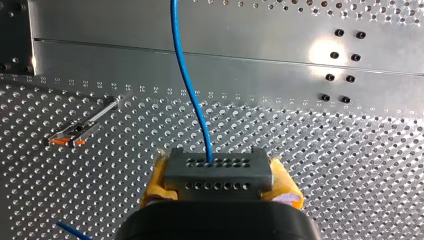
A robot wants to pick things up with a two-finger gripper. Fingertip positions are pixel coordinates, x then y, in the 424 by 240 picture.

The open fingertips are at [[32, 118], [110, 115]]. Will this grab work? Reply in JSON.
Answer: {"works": false, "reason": "slips"}

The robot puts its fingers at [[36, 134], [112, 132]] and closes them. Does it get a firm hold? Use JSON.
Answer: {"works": true}

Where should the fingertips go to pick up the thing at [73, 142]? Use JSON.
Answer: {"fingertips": [[72, 120], [76, 146]]}

